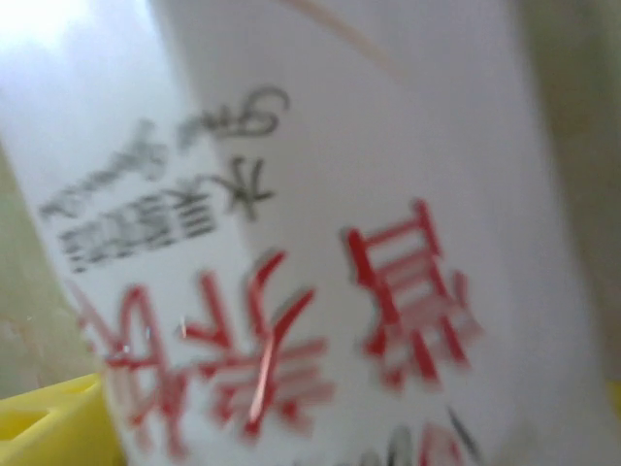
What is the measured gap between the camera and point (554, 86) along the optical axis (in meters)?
0.08

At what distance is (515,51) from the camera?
0.08 metres

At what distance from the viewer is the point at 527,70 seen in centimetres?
8.3

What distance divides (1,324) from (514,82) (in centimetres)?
15.5

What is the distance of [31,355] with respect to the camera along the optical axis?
0.11 meters

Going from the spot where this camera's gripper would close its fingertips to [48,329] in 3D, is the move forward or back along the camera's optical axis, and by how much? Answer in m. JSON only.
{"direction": "forward", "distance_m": 0.018}

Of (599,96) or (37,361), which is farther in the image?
(37,361)

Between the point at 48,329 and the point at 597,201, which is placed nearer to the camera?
the point at 597,201

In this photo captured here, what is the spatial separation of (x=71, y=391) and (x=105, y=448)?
0.01 m

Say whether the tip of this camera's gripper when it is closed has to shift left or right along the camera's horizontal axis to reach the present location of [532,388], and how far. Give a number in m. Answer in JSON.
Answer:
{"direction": "right", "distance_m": 0.045}

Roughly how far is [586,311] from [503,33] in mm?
67

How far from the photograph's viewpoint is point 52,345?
112 millimetres

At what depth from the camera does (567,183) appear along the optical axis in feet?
0.28

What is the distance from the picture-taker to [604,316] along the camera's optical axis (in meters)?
0.09

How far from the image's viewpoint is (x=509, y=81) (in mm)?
84

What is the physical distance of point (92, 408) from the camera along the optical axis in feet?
0.24

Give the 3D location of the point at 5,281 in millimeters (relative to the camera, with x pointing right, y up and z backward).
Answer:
(-91, -14, -110)

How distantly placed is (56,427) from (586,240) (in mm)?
115

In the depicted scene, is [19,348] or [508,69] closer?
[508,69]

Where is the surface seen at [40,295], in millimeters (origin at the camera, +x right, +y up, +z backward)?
(-80, -18, -110)

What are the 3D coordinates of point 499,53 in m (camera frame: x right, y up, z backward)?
(0.041, 0.040, -0.083)

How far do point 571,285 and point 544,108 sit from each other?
42 millimetres

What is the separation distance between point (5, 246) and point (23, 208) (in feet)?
0.04

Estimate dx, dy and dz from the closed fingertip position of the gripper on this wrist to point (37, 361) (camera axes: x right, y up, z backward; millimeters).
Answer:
(-85, -2, -20)

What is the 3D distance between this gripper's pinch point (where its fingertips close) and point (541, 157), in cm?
7.4
